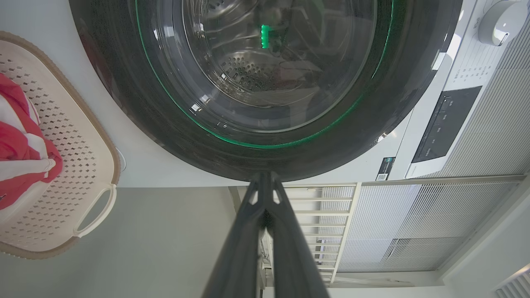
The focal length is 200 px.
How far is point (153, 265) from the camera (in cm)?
71.6
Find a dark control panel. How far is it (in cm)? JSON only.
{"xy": [446, 124], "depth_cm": 36.8}
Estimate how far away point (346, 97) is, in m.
0.33
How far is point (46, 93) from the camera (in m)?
0.32
